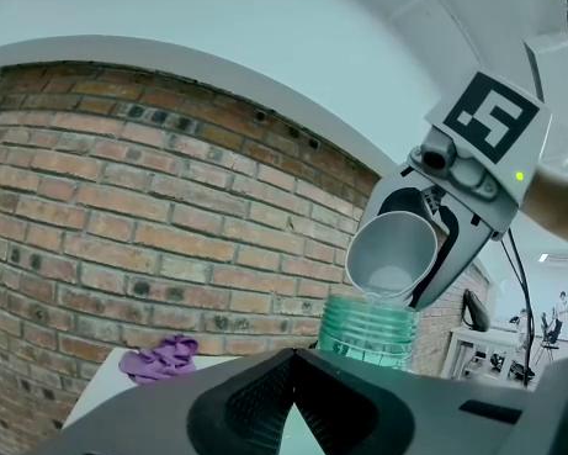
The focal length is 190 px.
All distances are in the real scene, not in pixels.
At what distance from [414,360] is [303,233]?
1099mm

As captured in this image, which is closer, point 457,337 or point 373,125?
point 373,125

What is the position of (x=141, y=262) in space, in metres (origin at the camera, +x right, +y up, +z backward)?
(-0.319, -0.066, -0.356)

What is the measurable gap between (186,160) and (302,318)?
21.02 inches

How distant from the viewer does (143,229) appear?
371mm

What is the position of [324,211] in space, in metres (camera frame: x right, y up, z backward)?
(0.131, 0.054, -0.600)

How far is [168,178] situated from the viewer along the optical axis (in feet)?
1.35

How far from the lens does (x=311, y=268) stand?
0.55 meters

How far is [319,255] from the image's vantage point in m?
0.57

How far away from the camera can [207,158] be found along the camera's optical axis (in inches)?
18.07

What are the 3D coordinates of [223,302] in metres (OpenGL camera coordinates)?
(-0.150, -0.180, -0.420)

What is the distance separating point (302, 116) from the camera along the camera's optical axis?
0.51m

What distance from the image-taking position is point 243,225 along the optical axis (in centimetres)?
47.4

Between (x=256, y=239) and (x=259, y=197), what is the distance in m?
0.11

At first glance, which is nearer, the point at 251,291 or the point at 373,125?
the point at 251,291

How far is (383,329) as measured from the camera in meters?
0.08

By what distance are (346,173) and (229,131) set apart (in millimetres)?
421

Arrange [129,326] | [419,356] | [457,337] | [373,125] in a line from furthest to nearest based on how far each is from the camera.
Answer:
[457,337] → [419,356] → [373,125] → [129,326]

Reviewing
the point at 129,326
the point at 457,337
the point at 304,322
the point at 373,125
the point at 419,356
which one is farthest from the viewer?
the point at 457,337

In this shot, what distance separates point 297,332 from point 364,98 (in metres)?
0.81

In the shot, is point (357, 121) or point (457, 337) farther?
point (457, 337)

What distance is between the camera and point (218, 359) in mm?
375

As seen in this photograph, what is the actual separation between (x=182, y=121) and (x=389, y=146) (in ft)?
2.11
